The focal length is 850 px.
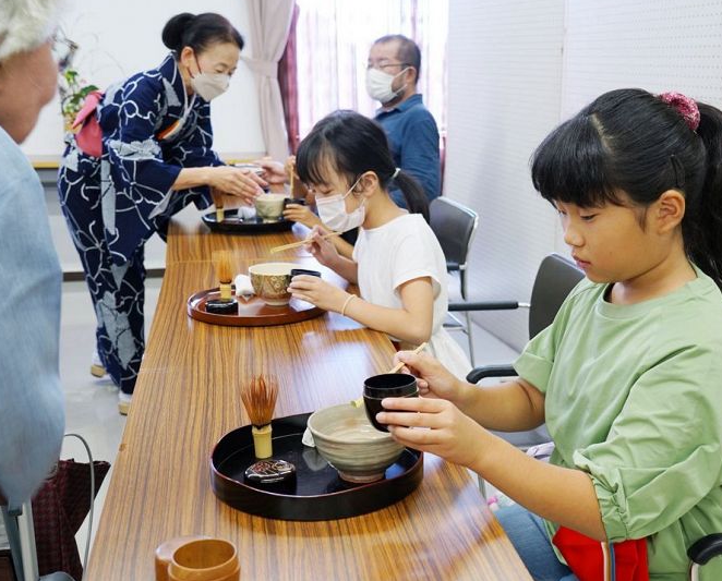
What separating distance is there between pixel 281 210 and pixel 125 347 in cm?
99

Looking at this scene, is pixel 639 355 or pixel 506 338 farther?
pixel 506 338

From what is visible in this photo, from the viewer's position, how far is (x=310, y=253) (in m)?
2.57

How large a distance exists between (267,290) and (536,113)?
2046 millimetres

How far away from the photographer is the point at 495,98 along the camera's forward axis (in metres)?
4.00

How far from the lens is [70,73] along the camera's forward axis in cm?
478

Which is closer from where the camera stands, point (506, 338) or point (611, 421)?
point (611, 421)

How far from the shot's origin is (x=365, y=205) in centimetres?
204

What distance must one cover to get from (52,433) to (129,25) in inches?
179

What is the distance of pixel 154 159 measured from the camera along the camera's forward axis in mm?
2837

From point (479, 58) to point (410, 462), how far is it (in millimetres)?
3328

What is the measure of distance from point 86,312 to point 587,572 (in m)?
4.06

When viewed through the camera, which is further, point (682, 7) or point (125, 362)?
point (125, 362)

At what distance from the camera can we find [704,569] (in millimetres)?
1174

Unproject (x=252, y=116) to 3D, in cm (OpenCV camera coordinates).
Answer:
(-67, -107, 528)

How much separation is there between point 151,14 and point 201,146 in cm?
218

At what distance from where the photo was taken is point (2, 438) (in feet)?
2.88

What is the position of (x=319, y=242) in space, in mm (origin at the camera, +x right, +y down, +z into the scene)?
(-109, -125, 2222)

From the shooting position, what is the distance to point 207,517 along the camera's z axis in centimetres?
108

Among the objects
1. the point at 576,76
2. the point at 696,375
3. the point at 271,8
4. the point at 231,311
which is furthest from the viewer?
the point at 271,8

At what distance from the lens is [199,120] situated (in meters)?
3.17

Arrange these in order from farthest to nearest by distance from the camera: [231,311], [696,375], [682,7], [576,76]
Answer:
1. [576,76]
2. [682,7]
3. [231,311]
4. [696,375]

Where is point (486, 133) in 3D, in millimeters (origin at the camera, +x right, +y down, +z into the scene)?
(606, -755, 4124)
